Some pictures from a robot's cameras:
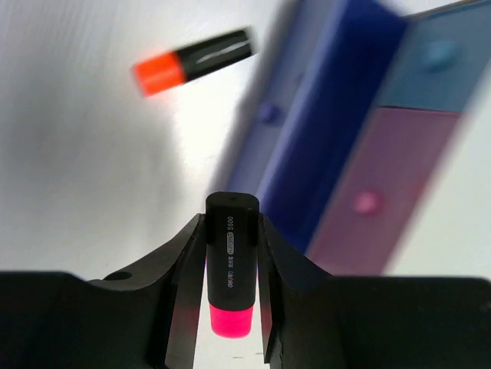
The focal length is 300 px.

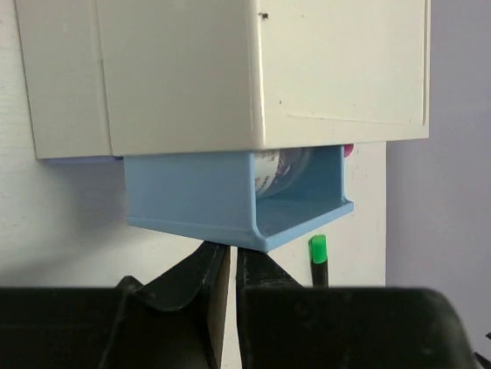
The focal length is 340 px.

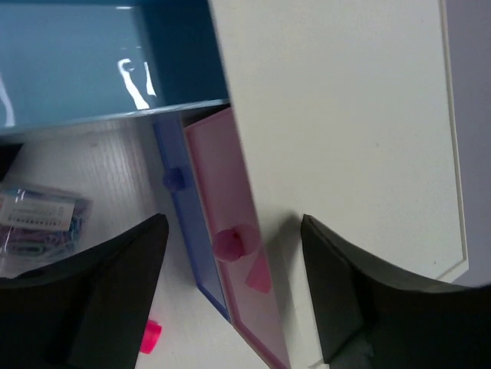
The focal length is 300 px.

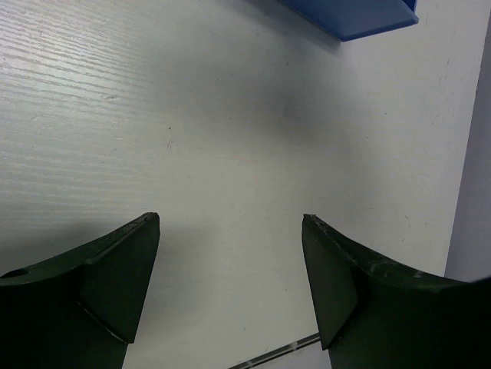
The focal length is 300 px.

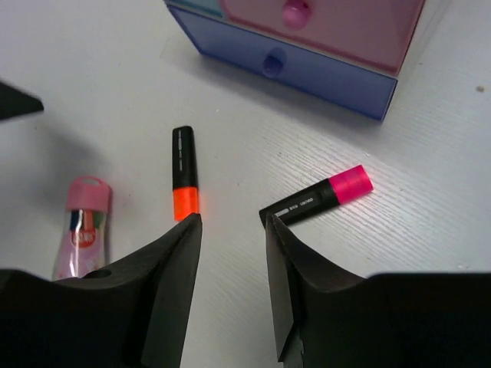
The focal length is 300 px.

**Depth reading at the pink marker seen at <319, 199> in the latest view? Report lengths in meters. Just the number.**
0.272

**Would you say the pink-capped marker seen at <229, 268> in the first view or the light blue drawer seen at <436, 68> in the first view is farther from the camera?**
light blue drawer

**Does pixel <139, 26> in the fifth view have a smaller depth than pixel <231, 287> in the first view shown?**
No.

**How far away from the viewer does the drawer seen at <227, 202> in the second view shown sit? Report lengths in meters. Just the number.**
0.111

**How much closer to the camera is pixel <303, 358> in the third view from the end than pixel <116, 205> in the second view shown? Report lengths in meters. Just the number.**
0.080

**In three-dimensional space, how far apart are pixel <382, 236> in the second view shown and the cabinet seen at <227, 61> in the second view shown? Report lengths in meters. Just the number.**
0.699

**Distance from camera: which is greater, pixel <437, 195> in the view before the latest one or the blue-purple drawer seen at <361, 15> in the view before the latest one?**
pixel <437, 195> in the view before the latest one

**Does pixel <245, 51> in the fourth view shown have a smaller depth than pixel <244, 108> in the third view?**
No.

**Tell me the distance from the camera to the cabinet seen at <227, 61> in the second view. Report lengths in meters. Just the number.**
0.100

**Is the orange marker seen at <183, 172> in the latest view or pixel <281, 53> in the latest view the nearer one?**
pixel <281, 53> in the latest view

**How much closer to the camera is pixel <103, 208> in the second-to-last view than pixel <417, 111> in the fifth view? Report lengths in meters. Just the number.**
0.080

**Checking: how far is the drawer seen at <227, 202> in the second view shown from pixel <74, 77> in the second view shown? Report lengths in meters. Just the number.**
0.098

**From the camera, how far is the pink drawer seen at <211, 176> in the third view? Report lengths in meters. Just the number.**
0.187

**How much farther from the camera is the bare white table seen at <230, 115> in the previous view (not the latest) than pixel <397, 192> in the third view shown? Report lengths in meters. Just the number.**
0.059

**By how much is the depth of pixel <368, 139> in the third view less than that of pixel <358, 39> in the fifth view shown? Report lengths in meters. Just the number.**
0.032

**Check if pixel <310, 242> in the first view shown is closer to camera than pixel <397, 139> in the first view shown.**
No.

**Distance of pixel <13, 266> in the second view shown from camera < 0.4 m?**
Yes.

